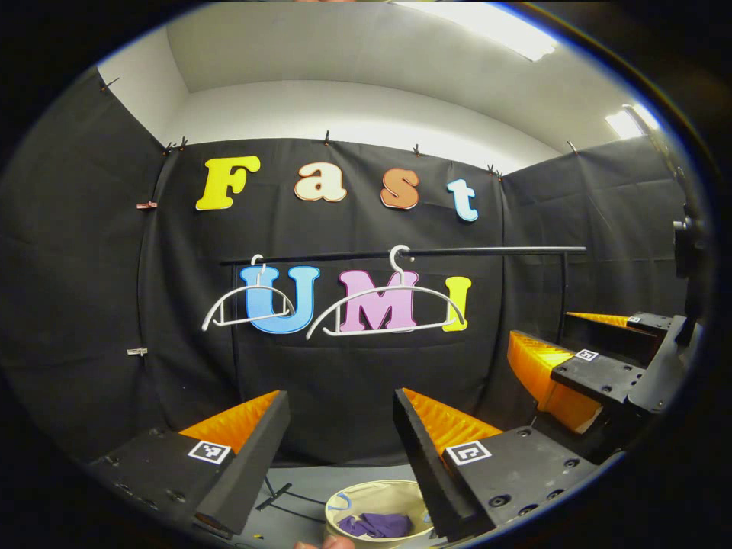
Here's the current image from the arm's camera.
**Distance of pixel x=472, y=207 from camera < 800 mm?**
no

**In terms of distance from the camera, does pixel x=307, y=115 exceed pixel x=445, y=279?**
yes

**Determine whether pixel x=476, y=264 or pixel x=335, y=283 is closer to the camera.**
pixel x=335, y=283

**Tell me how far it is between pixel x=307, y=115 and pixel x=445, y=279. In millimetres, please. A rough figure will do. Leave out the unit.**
1507

